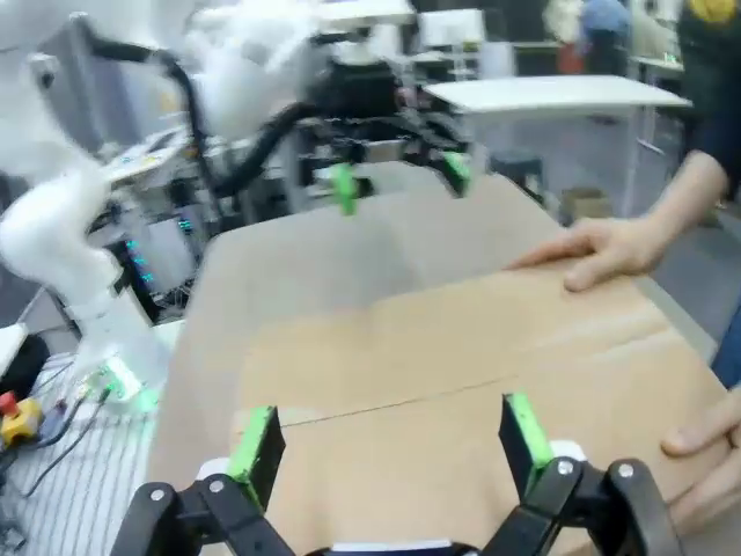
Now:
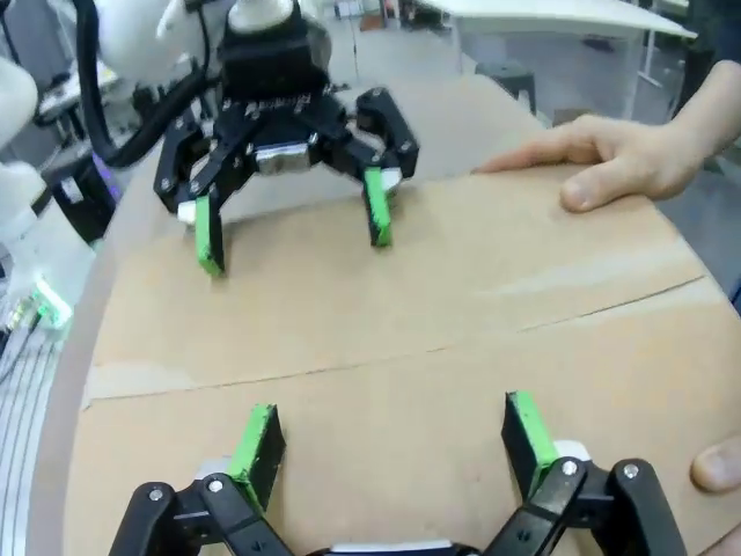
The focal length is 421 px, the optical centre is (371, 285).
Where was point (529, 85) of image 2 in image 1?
[538, 169]
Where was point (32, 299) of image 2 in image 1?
[102, 374]
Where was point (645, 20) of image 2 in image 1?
[642, 95]
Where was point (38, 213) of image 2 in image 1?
[118, 293]
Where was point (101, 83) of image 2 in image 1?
[137, 173]
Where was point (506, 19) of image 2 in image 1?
[514, 111]
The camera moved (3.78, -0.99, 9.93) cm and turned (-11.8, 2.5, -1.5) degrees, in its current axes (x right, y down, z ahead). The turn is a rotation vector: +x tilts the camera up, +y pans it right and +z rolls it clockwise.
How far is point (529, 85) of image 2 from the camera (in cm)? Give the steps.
In image 1: (538, 169)
Lens distortion: too large to triangulate
Depth ≈ 186.3 cm
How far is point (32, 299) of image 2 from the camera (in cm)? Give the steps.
In image 1: (102, 374)
Lens distortion: too large to triangulate
Depth ≈ 49.8 cm
